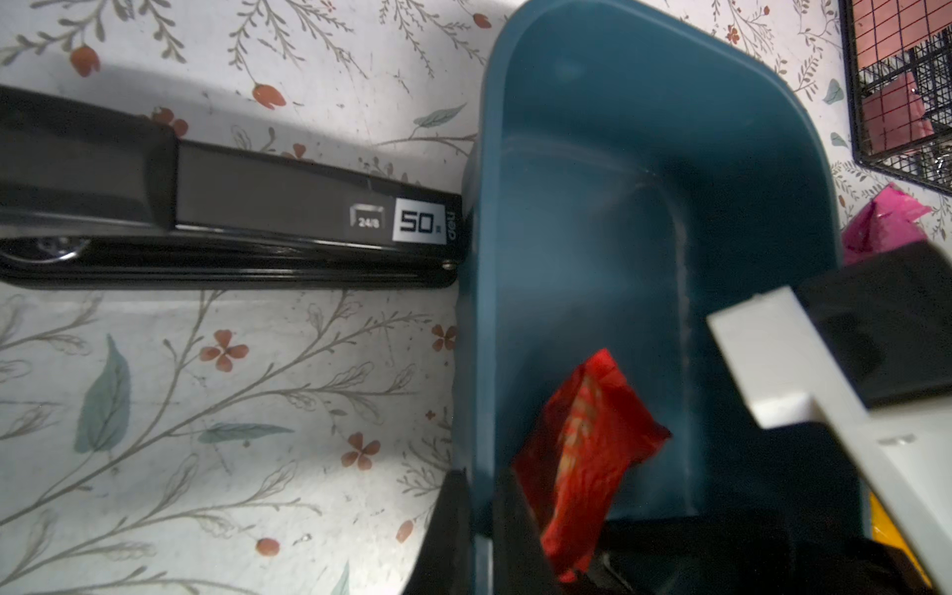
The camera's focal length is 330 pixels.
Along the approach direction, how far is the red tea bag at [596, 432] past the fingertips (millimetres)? 30 mm
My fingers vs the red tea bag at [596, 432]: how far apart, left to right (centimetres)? 4.7 cm to the right
